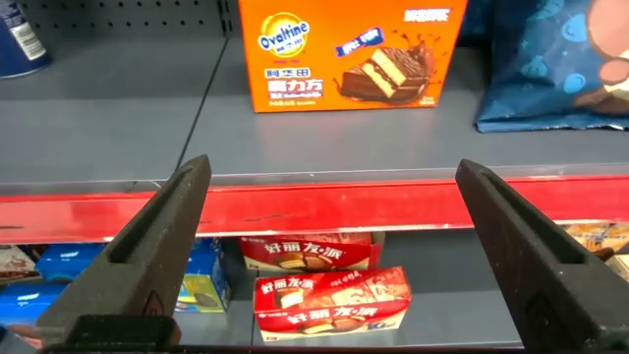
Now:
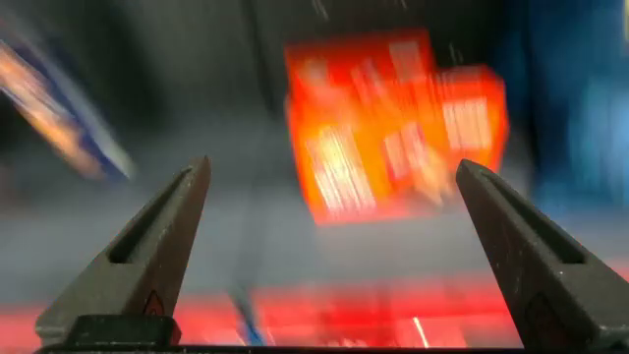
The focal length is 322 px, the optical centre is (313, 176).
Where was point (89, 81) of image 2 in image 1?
out of view
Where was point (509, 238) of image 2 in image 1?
on the gripper
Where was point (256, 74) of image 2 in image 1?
out of view
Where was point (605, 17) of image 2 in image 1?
out of view
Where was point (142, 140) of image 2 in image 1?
[69, 46]
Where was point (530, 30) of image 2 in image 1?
out of view
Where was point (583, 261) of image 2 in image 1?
on the gripper
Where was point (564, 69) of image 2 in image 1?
out of view
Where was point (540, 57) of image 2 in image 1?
out of view
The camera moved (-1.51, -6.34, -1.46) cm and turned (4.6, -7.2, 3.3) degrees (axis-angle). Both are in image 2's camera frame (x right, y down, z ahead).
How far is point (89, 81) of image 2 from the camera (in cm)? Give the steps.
Match in image 1: out of view, so can't triangulate
Estimated depth ≈ 47.1 cm
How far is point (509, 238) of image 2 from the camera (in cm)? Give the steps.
Match in image 1: it moves with the camera, so can't triangulate
Estimated depth ≈ 8.9 cm
